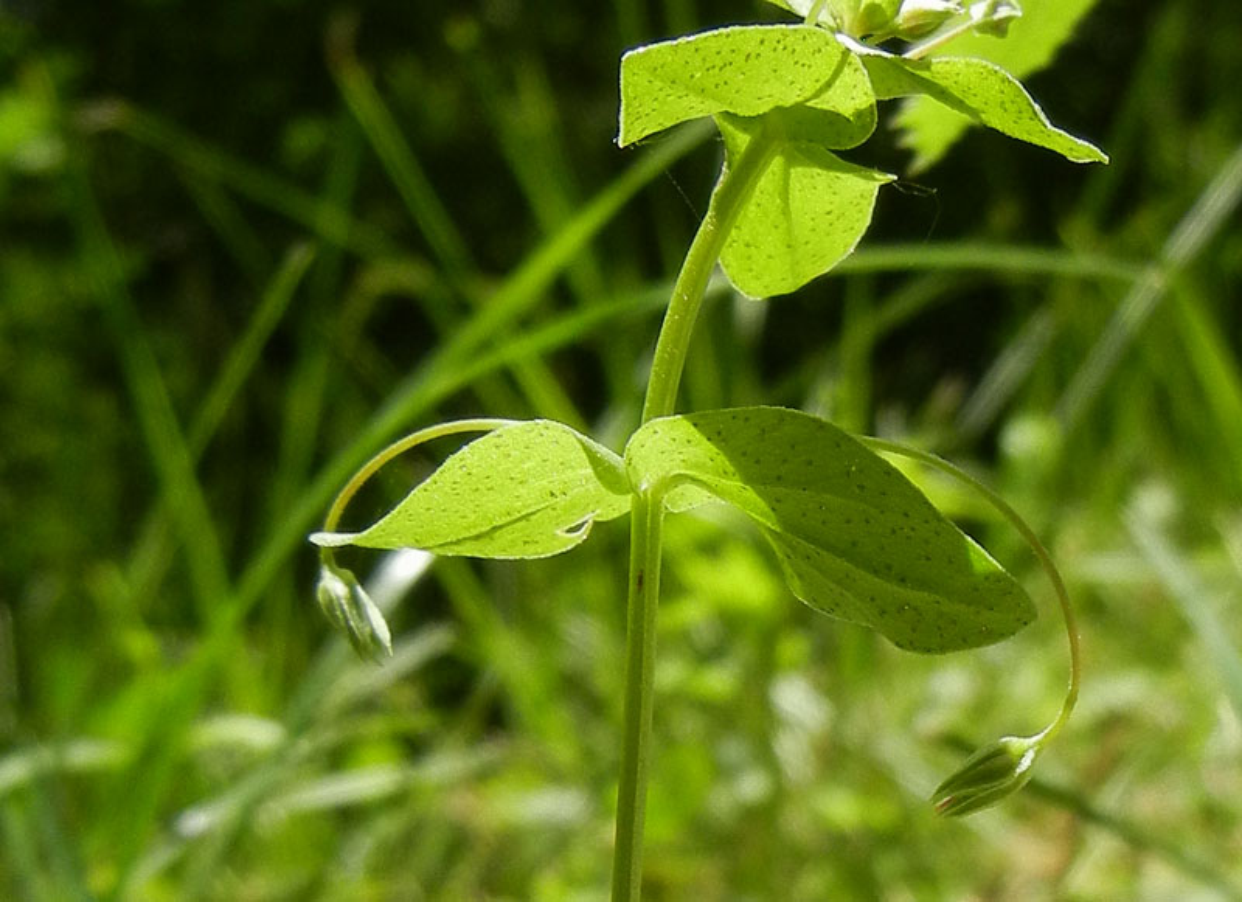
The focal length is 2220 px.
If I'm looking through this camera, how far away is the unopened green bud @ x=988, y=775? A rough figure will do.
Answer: 93 mm.
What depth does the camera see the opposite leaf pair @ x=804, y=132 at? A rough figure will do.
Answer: Roughly 92 mm.
